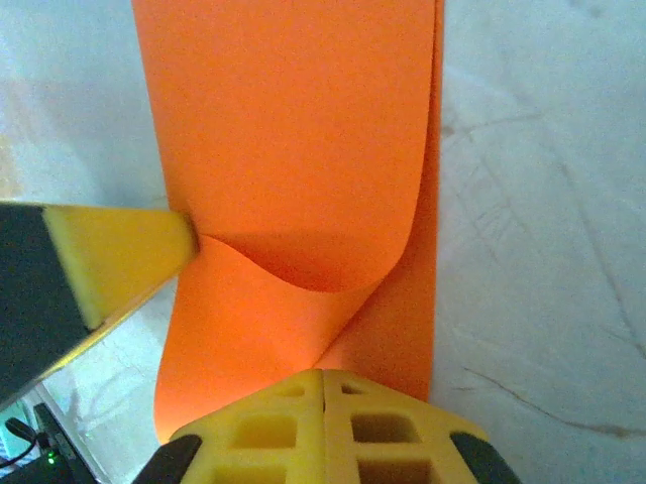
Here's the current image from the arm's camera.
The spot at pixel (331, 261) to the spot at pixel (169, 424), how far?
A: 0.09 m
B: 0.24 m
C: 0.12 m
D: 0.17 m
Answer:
C
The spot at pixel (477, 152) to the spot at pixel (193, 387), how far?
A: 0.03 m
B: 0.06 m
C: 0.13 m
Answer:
C
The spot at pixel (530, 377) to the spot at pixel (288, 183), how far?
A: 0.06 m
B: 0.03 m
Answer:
A
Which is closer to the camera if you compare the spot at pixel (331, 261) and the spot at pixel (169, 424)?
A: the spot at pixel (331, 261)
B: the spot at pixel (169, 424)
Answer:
A
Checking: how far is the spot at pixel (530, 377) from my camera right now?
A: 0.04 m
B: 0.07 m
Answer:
B
